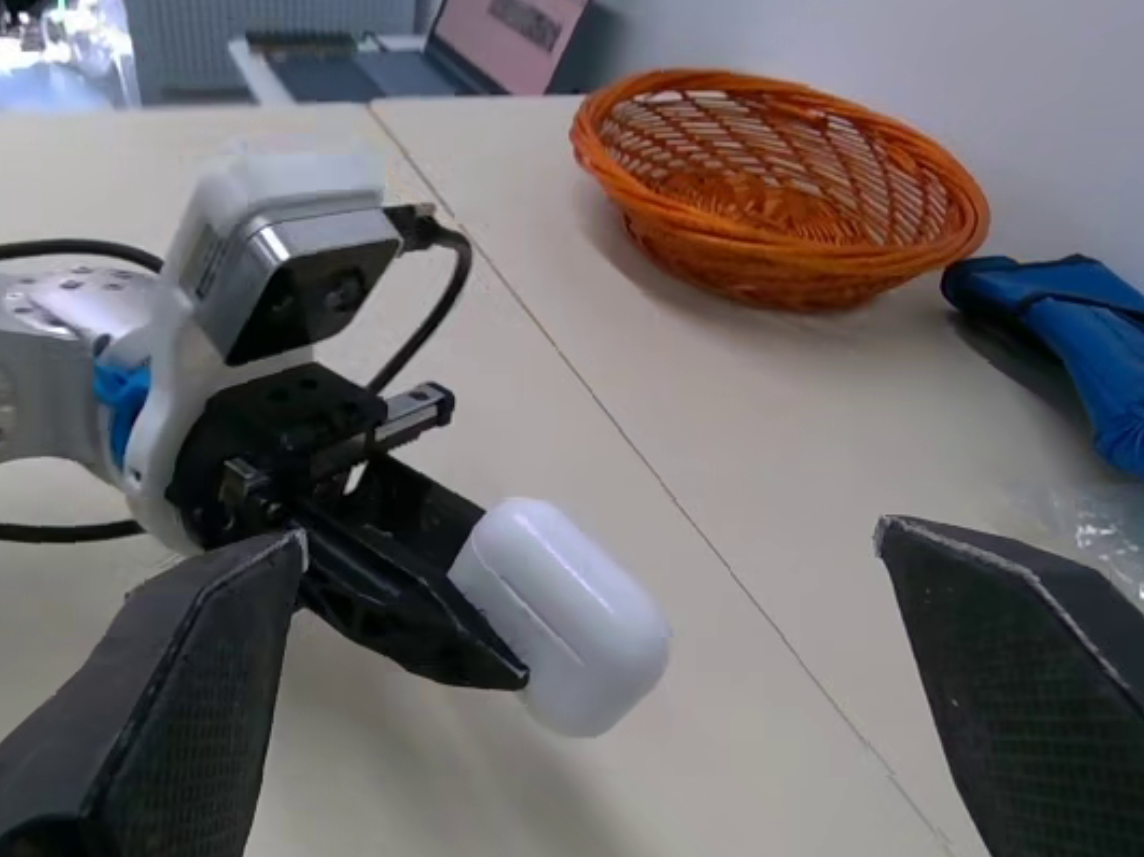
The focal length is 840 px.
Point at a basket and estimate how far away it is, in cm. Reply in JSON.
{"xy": [774, 194], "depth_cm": 63.0}
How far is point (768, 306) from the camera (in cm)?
53.8
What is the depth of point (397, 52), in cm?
112.5
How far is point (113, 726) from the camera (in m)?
0.061
